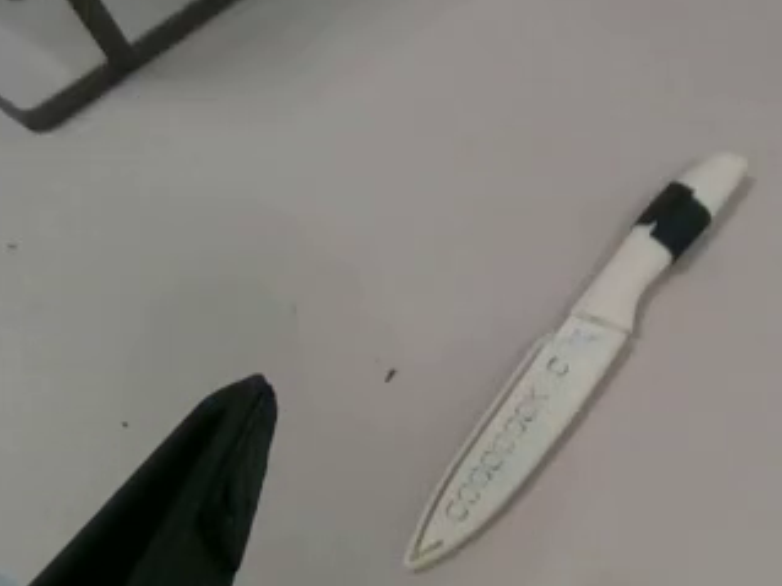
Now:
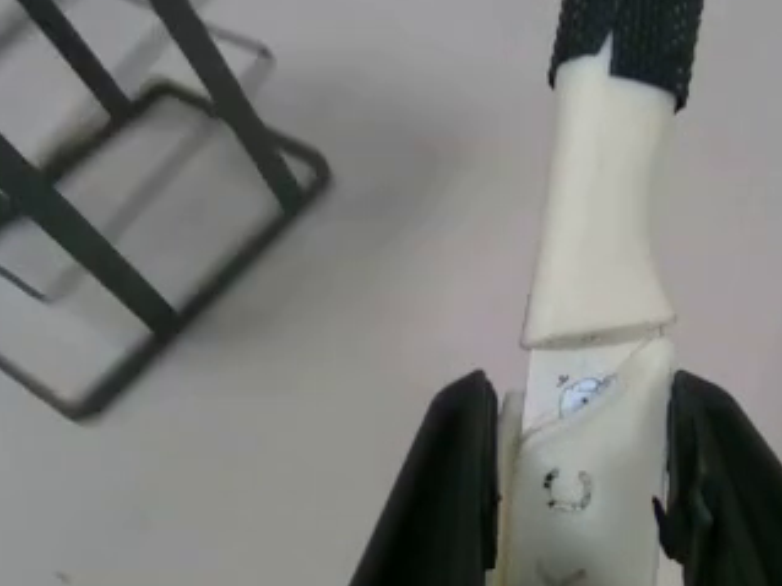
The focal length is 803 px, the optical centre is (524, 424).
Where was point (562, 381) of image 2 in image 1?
moved
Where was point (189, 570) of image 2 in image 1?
[118, 249]
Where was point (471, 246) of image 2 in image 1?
[392, 27]
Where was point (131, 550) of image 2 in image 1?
[70, 231]
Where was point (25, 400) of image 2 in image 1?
out of view
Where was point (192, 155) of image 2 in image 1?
out of view
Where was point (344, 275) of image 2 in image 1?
[279, 40]
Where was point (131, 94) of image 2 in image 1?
out of view
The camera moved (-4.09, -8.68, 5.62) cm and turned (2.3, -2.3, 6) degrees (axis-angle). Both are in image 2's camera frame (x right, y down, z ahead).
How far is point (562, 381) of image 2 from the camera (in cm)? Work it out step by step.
Same point in image 1: it moved, so can't triangulate
Depth ≈ 11.6 cm
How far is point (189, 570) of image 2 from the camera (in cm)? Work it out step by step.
Same point in image 1: (118, 249)
Lens distortion: small
With the camera's turn undone = (118, 249) rotated by (-2.3, 2.3, -6) degrees = (146, 326)
Disparity in y = 326 − 570 = -244 px
Pixels from centre = 326 − 424 = -98 px
Depth = (focal length × move down − pixels from centre × move ahead) / disparity = (803 × (-8.68) − (-98) × 5.62) / (-244) = (-6970.04 − (-550.76)) / (-244) = -6419.28 / (-244) = 26.3 cm
